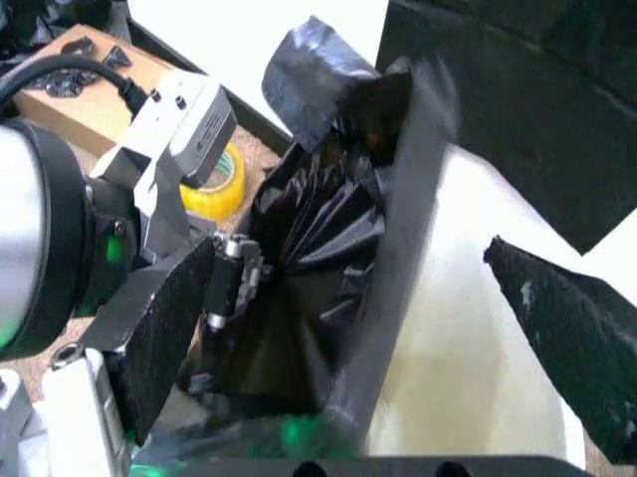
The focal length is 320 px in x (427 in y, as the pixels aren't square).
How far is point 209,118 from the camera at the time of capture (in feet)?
0.56

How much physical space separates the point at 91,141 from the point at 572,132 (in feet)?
2.34

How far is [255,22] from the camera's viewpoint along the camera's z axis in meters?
0.54

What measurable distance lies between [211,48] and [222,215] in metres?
0.26

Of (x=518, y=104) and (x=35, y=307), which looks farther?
(x=518, y=104)

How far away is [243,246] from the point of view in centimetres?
19.7

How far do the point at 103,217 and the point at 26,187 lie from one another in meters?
0.03

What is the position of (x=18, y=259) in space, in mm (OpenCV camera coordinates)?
(-100, 5, 107)

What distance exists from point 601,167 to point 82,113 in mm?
754

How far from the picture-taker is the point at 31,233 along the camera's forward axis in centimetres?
11.0

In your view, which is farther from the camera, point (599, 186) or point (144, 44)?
point (144, 44)

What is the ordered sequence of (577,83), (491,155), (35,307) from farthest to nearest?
(491,155)
(577,83)
(35,307)

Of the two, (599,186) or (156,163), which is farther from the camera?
(599,186)

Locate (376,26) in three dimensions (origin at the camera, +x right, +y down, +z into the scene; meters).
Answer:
(0.080, -0.212, 0.424)

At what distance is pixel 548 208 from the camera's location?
14.50 inches

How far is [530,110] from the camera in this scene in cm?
33.8

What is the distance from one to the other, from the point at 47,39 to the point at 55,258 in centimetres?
78.2

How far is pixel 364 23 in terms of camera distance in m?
0.43

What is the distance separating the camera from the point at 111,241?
5.47 inches

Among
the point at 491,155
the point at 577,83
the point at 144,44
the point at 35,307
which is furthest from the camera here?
the point at 144,44

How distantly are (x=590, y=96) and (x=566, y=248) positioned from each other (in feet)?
0.46

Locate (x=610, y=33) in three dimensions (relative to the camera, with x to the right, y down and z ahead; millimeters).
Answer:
(252, -133, 274)

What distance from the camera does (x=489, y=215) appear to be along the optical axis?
1.498 ft
